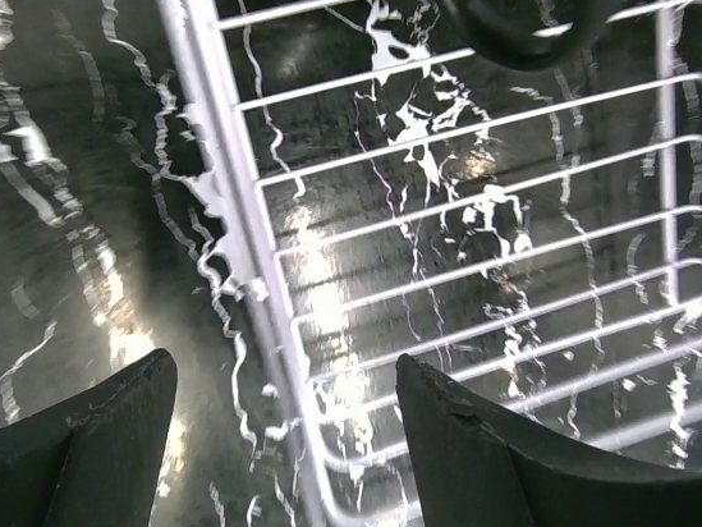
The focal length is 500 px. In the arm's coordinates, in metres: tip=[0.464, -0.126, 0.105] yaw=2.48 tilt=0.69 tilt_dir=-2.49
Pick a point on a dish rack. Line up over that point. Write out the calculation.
Dish rack: at (262, 262)
Spot straight below the gripper: (251, 302)
Offset right in the picture ~ 0.004 m
Offset up in the picture ~ 0.019 m
Picture right, in the arm's axes = (cos(yaw), sin(yaw)) = (cos(2.48), sin(2.48)) = (-0.789, 0.614)
Picture up, in the arm's axes = (-sin(yaw), cos(yaw)) = (-0.614, -0.789)
Move = offset right * picture right + offset up * picture up = 0.004 * (-0.789, 0.614) + 0.019 * (-0.614, -0.789) = (-0.015, -0.013) m
Target = tip + move = (0.464, -0.126) + (-0.015, -0.013) = (0.449, -0.139) m
Length of the move = sqrt((-0.015)**2 + (-0.013)**2) = 0.01985 m
Lined up before moving (within 0.02 m)? 0.01985 < 0.02, so yes
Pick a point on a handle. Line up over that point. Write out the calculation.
Handle: at (490, 32)
Spot straight below the gripper: (251, 302)
Offset right in the picture ~ 0.075 m
Offset up in the picture ~ 0.105 m
Picture right, in the arm's axes = (cos(yaw), sin(yaw)) = (cos(2.48), sin(2.48)) = (-0.789, 0.614)
Picture up, in the arm's axes = (-sin(yaw), cos(yaw)) = (-0.614, -0.789)
Move = offset right * picture right + offset up * picture up = 0.075 * (-0.789, 0.614) + 0.105 * (-0.614, -0.789) = (-0.124, -0.037) m
Target = tip + move = (0.464, -0.126) + (-0.124, -0.037) = (0.340, -0.163) m
Length of the move = sqrt((-0.124)**2 + (-0.037)**2) = 0.129 m
Lined up before moving (within 0.02 m)? 0.129 >= 0.02, so no
